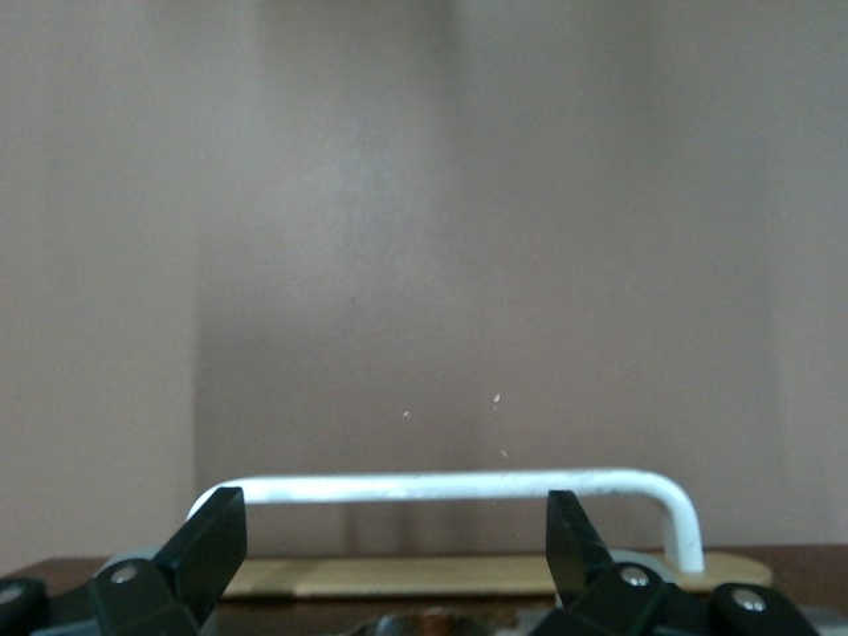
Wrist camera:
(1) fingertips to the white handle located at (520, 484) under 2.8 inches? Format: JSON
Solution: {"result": false}
